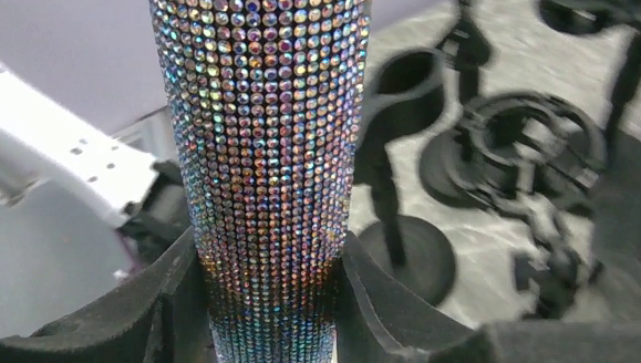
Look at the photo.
Query: The spot at 35,226 is how far from the camera, in cm?
Result: Approximately 64.6 centimeters
Query: depth from camera for the spot at 292,122
(Unit: cm)
Result: Approximately 8.7 centimeters
Query: In this picture, how far from the camera is the spot at 295,344, in cm?
Result: Approximately 12.5 centimeters
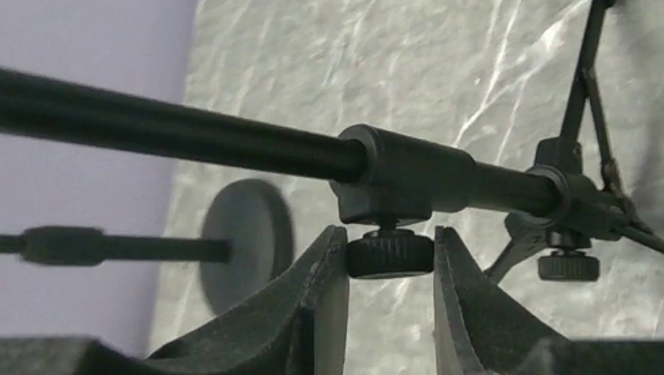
Query: The spot at 201,266 is how far from the camera, in cm?
Result: Approximately 48.0 centimeters
Query: depth from camera for the spot at 128,312
(Unit: cm)
Result: Approximately 60.7 centimeters
Query: In this picture, how far from the camera is the spot at 458,281, in cm?
Result: Approximately 10.5 centimeters
